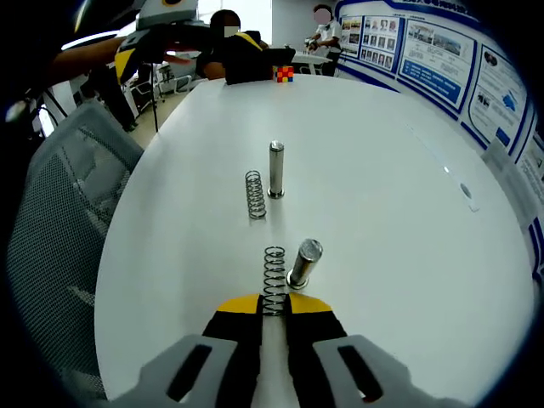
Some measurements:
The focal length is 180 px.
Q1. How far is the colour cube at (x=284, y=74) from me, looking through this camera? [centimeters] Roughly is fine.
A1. Its depth is about 45 cm.

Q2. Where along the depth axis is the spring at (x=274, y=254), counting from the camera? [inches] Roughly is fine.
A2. 6 in or so.

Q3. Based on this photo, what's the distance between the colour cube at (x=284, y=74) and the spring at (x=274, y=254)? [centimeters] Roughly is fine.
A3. About 56 cm apart.

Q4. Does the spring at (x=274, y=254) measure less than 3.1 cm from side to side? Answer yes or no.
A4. Yes.

